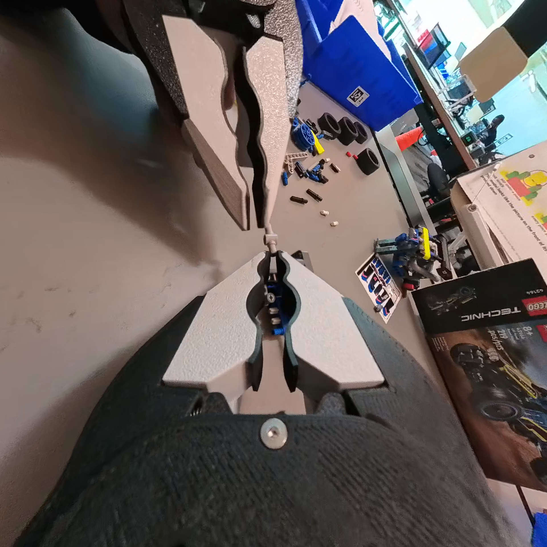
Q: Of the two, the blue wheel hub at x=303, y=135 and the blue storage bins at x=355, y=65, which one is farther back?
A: the blue storage bins
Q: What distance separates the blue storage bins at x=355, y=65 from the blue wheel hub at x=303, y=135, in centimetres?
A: 24.5 centimetres
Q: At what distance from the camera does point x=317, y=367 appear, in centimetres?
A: 6.7 centimetres
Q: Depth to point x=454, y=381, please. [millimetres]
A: 324 millimetres
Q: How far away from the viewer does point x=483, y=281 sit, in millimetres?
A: 299 millimetres
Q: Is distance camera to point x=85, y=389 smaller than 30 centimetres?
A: yes
